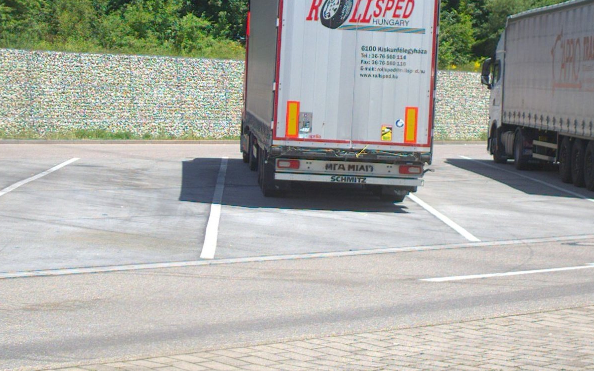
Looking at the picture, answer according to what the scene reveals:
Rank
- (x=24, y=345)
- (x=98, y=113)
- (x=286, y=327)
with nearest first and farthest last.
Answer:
(x=24, y=345) → (x=286, y=327) → (x=98, y=113)

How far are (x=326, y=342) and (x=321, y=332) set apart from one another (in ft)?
5.23

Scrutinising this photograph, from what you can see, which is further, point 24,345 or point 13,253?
point 13,253

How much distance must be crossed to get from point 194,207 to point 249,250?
5809mm

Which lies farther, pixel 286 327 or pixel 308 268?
pixel 308 268

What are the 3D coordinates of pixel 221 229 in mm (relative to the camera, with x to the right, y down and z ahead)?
(-995, 575, 22511)

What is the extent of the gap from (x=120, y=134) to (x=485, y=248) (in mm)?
30022

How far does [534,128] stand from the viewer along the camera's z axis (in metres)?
43.0

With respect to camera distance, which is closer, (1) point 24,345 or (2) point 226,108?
(1) point 24,345

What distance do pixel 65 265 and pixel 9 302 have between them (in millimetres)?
3847

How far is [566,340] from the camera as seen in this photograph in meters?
11.2

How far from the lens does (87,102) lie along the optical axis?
51.2 metres

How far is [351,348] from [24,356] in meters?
2.05

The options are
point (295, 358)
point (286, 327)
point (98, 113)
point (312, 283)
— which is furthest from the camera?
point (98, 113)

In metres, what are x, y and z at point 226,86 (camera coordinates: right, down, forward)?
(-2.29, -3.18, 55.44)

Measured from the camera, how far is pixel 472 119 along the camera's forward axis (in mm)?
64699

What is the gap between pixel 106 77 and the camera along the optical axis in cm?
5193

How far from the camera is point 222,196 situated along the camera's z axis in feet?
94.5

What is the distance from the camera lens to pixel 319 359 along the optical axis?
9.91m

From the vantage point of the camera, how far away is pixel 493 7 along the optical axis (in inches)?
2768

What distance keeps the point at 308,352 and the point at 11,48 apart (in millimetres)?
40386

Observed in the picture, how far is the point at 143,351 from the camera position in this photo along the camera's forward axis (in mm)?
11112

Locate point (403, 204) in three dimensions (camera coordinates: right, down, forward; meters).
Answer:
(1.69, 0.31, 27.32)
